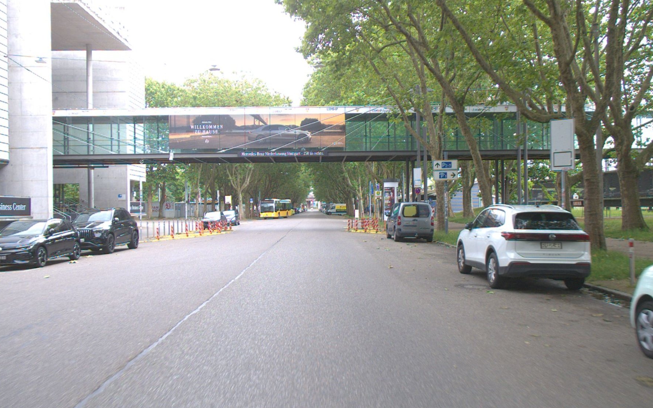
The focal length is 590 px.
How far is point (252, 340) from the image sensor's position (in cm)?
706

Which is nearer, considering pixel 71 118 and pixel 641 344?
pixel 641 344

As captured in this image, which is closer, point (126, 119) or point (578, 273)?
point (578, 273)

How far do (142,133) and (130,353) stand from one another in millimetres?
35999

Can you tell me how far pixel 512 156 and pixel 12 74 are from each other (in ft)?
106

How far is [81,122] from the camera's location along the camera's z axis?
44.0m

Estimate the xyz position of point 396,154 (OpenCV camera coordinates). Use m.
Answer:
(4.69, -3.16, 39.96)

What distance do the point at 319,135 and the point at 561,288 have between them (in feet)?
97.8

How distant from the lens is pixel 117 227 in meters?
24.7

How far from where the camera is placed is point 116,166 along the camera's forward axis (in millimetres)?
49011

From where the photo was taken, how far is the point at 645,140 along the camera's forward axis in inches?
1220

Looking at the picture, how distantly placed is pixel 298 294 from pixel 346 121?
30.1m

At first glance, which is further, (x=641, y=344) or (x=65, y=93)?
(x=65, y=93)

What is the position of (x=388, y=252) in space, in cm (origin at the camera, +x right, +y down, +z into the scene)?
(216, 161, 2069)

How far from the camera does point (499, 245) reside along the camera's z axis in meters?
11.7

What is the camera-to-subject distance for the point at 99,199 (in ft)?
161

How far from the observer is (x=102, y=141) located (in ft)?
133

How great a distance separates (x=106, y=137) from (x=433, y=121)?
2167 centimetres

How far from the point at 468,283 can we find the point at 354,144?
93.0 ft

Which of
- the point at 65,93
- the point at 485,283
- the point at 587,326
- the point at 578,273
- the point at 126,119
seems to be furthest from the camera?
the point at 65,93

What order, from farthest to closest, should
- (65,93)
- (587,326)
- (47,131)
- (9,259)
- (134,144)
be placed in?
(65,93)
(134,144)
(47,131)
(9,259)
(587,326)

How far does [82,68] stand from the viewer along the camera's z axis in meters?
49.1

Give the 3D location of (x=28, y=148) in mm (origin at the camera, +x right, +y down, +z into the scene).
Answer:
(-17314, -3093, 34652)
